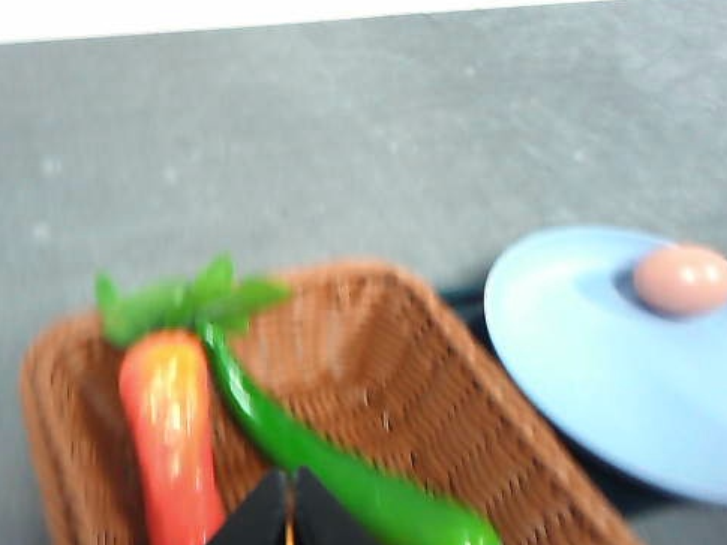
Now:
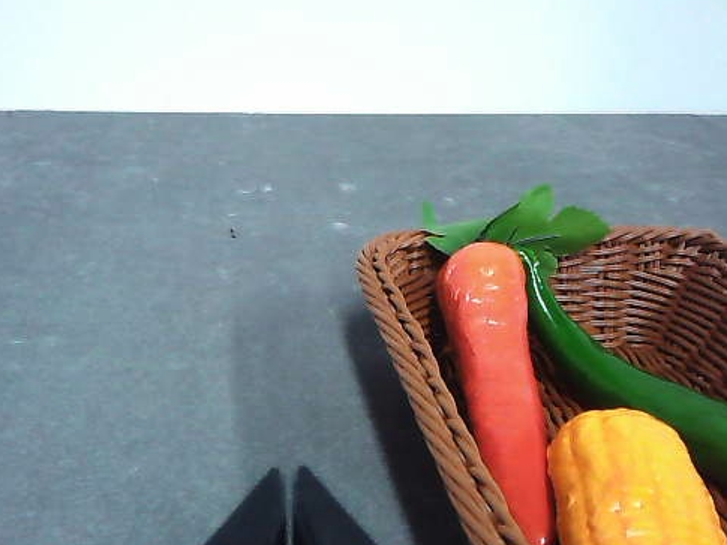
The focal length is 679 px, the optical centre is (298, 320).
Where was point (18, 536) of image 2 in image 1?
out of view
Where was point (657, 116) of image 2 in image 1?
[390, 18]
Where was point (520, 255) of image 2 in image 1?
[203, 340]
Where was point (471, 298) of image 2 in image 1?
[145, 414]
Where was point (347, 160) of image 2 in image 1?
[52, 121]
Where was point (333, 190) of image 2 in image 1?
[34, 174]
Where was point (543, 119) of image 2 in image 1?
[276, 32]
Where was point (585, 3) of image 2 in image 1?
out of view
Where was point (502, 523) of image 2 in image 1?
out of view
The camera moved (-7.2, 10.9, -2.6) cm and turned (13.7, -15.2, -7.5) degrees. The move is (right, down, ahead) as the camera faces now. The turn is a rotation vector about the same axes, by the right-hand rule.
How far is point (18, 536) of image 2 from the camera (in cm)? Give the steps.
Match in image 1: out of view, so can't triangulate
Depth ≈ 25.6 cm
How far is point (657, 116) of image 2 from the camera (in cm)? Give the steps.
Match in image 1: (390, 18)
Lens distortion: small
Corrected for the turn = (390, 18) rotated by (-13.7, 15.2, 7.5) degrees = (601, 208)
Disparity in y = 208 - 116 = 92 px
Pixels from centre = 208 - 320 = -112 px
Depth = (focal length × move down - pixels from centre × move ahead) / disparity = (679 × 10.9 - (-112) × (-2.6)) / 92 = (7401.1 - 291.2) / 92 = 7109.9 / 92 = 77.3 cm
